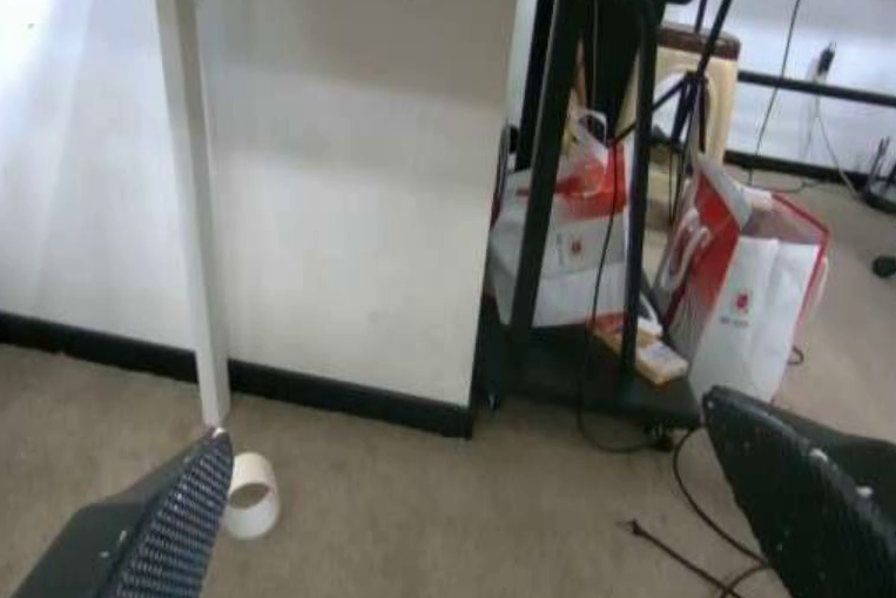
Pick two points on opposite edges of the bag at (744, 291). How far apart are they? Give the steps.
Physical size ~ 29.0 cm
Edges: (660, 264), (805, 311)
Size in pixels = sqrt((805 - 660)**2 + (311 - 264)**2) = 152 px
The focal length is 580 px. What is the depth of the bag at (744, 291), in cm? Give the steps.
Depth = focal length * physical size / size in pixels = 580 * 29.0 / 152 = 110.7 cm
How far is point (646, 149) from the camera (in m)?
0.921
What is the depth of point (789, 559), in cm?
9.2
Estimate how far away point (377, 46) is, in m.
0.751
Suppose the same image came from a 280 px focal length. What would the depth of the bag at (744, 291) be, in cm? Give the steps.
Depth = focal length * physical size / size in pixels = 280 * 29.0 / 152 = 53.4 cm
